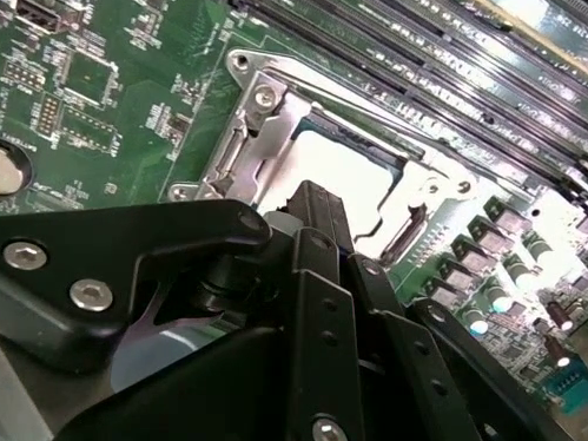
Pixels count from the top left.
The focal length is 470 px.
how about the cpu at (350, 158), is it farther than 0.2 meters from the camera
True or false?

false

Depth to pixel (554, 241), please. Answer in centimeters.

19

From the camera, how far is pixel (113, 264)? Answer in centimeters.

8

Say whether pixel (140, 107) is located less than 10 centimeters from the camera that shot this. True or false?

false

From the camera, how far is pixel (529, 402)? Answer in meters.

0.10

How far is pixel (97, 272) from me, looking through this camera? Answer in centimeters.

7

